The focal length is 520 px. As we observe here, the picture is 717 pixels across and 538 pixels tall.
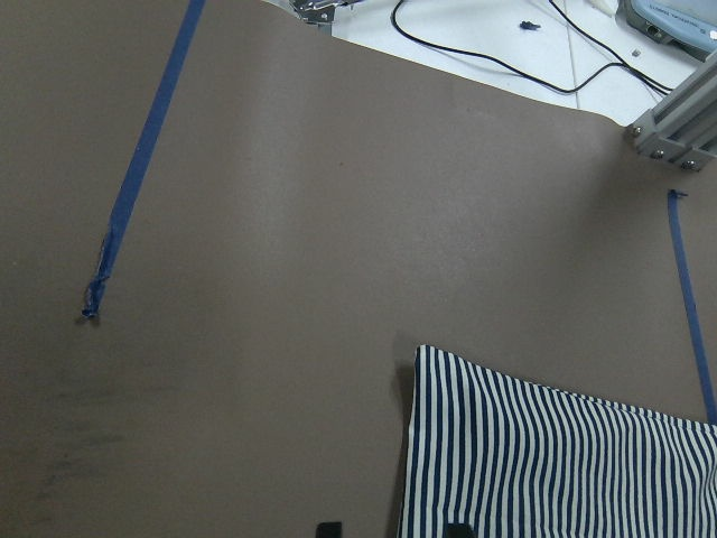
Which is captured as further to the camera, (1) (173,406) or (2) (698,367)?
(2) (698,367)

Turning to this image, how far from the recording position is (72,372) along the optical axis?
25.5cm

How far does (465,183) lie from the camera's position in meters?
0.38

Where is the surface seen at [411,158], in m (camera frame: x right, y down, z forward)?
(0.038, -0.081, 0.371)

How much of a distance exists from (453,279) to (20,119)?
0.28 metres

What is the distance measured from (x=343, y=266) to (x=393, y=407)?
8.9 centimetres

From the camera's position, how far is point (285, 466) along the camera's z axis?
26.4cm

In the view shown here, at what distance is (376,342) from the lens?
0.31 m

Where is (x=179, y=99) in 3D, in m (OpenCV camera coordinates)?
(-0.116, -0.112, 0.337)

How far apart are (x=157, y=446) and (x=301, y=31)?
0.30 meters

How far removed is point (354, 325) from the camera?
0.31 m

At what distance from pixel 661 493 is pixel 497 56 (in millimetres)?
492

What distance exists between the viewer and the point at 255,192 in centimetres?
32.5

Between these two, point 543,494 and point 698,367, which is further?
point 698,367

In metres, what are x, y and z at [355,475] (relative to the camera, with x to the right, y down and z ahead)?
(-0.002, 0.106, 0.272)

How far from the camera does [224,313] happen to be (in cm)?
28.8

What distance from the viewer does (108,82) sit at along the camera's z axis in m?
0.33

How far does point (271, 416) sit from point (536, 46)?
0.58 meters

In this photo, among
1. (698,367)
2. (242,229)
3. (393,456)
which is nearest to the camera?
(393,456)

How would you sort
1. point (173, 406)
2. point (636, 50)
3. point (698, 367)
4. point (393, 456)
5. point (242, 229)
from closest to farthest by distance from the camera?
point (173, 406) < point (393, 456) < point (242, 229) < point (698, 367) < point (636, 50)

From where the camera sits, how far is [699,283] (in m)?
0.40

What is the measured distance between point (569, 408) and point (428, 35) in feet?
1.49

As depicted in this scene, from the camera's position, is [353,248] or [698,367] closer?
[353,248]
